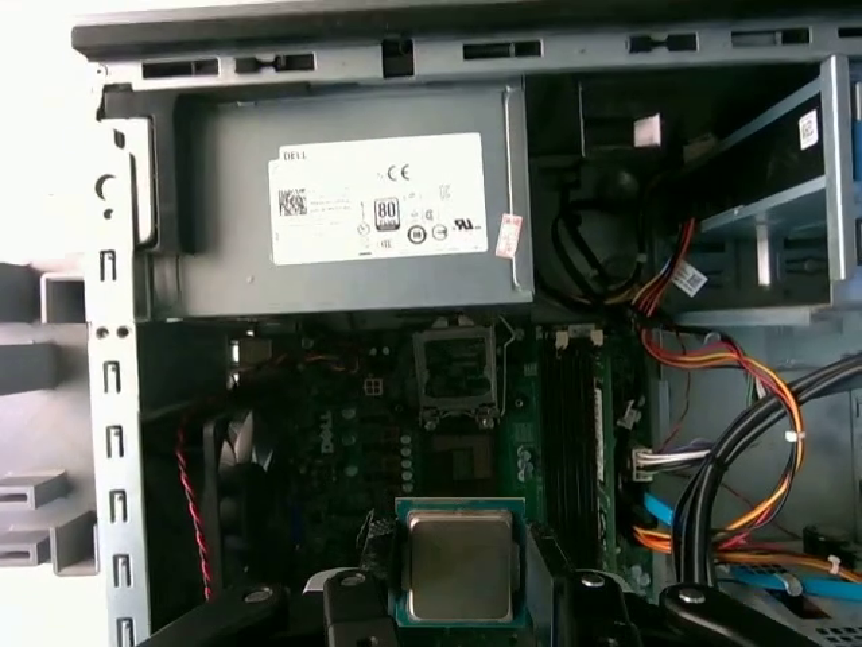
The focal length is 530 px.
Prompt: Find the depth of the socket. Tell me briefly.
Response: The depth at the socket is 33.4cm.

Prompt: Please estimate the real-world length of the power supply box, taking its longest visible dimension. Tell me briefly.
Response: The estimated length of the power supply box is 12.5cm.

Prompt: Wider than 5cm? I mean the power supply box.
Response: yes

Prompt: What's the depth of the power supply box in this frame? Use a full sentence.
Response: The distance from the camera to the power supply box is 19.4cm.

Prompt: Give the 3D distance separating the socket at column 457, row 463 and the power supply box at column 350, row 201. Tell me briefly.
Response: The socket and the power supply box are 19.7cm apart.

